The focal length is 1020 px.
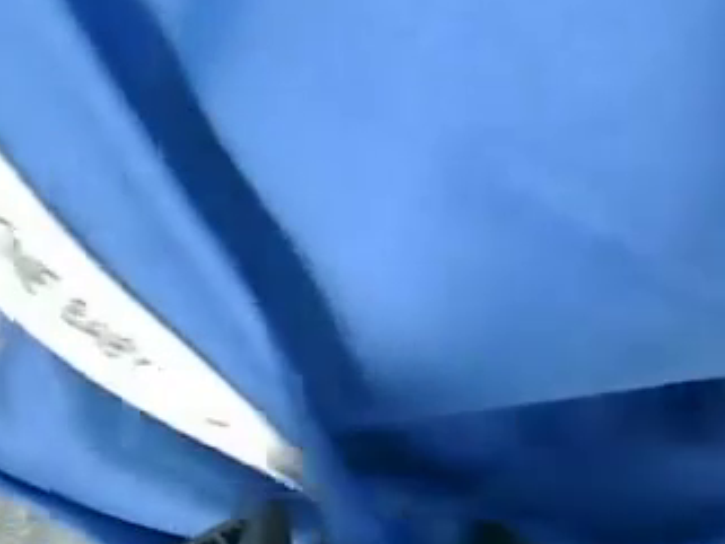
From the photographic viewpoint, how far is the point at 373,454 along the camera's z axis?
13.6 cm

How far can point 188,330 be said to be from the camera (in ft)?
0.390

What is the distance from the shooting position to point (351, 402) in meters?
0.124

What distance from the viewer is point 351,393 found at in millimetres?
124

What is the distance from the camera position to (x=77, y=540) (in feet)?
0.505

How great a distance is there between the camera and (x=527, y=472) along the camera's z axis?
13.9cm

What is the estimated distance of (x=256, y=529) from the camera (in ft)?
0.407
